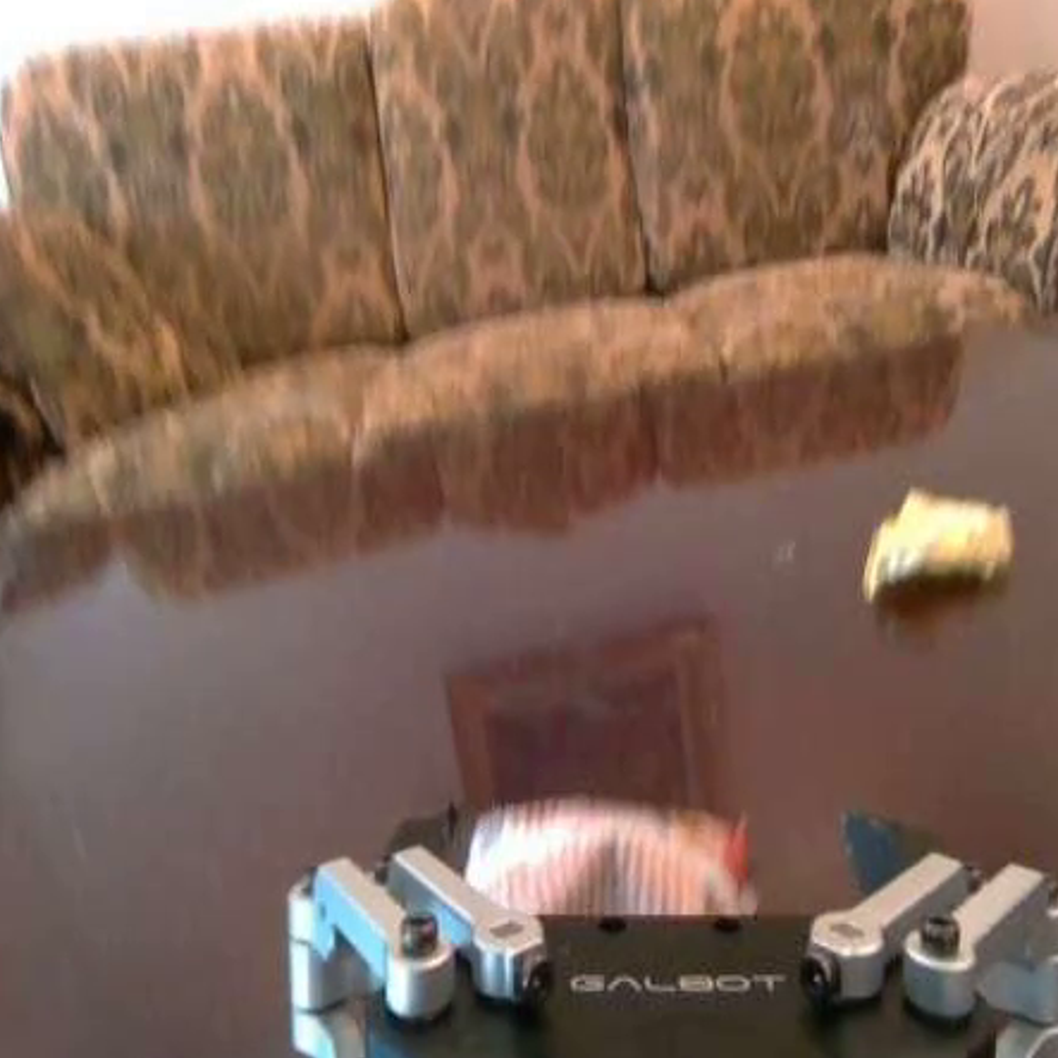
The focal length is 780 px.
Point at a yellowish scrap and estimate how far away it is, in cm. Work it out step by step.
Position in the image: (946, 538)
Endpoints: (870, 549), (1008, 524)
Span in pixels = √((1008 − 870)² + (549 − 524)²) = 140 px
True span ≈ 7.6 cm
Depth = focal length × true span / span in pixels = 780 × 7.6 / 140 = 42.3 cm
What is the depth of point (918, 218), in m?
1.520
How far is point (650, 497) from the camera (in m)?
0.576
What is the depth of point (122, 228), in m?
1.523
